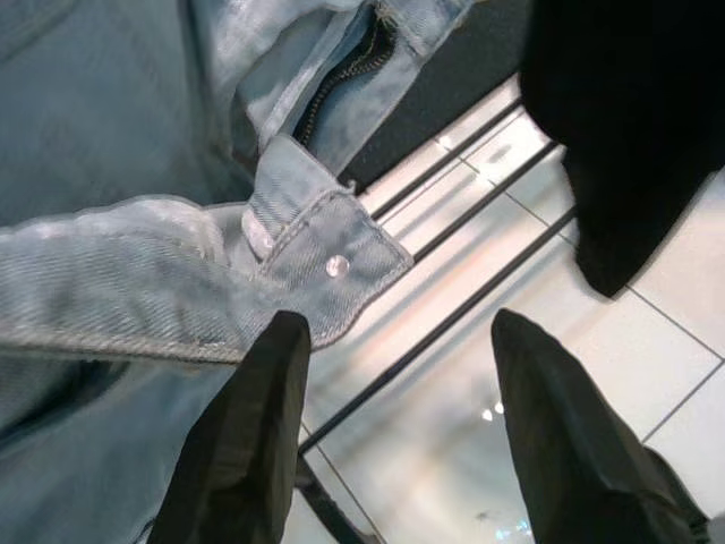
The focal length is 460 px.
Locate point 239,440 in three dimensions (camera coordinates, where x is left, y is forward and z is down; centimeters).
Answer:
(1.8, 6.6, 2.4)

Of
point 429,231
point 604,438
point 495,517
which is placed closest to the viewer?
point 604,438

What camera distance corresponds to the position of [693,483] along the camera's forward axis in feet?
1.959

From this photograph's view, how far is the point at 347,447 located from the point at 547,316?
1.237ft

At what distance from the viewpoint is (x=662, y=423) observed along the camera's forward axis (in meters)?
0.643

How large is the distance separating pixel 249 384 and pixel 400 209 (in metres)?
0.812

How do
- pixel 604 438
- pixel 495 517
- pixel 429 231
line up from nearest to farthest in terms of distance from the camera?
pixel 604 438 → pixel 495 517 → pixel 429 231

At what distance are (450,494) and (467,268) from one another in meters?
0.357

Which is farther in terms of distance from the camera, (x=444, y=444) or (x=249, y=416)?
(x=444, y=444)

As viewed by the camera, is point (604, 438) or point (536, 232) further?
point (536, 232)

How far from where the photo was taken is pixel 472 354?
0.736 metres

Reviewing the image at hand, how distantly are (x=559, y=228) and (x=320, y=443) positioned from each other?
21.17 inches

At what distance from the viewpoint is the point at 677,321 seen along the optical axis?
0.694 metres

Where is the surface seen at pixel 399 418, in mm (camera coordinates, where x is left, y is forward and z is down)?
(-52, 713, 227)

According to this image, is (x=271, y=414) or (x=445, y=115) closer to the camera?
(x=271, y=414)

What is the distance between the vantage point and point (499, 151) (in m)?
0.899

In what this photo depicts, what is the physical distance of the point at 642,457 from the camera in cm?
6.4

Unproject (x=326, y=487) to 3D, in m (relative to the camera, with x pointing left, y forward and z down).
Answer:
(0.057, 0.686, 0.322)

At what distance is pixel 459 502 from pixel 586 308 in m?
0.354

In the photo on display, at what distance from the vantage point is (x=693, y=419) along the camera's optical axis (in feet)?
2.069

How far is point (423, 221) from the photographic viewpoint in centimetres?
85.0

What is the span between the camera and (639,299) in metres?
0.723

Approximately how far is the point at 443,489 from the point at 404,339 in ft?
0.747
